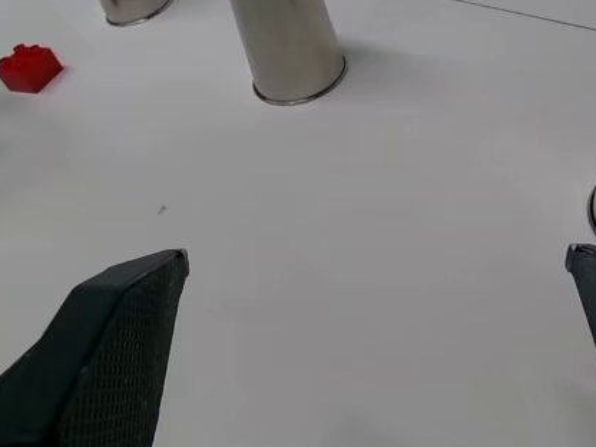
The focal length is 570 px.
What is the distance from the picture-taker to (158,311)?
89 mm

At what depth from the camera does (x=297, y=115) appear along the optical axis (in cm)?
30.1

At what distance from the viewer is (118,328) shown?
0.236ft

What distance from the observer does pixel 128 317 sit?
0.076 metres

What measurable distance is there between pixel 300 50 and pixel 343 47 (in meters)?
0.051

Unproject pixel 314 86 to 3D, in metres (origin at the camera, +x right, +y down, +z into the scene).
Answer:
(0.009, -0.074, 0.305)

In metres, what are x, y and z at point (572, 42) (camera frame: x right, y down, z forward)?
(0.141, -0.093, 0.281)

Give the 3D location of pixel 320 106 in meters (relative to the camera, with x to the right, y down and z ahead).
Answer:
(0.012, -0.062, 0.301)

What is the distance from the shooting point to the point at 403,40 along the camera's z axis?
0.321 metres

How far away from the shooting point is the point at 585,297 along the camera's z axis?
0.320ft

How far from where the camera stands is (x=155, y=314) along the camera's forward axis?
8.8 cm

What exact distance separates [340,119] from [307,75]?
1.25 inches

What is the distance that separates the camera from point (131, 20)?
0.430 meters

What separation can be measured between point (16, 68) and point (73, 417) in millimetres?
383

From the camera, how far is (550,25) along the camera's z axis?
295 mm
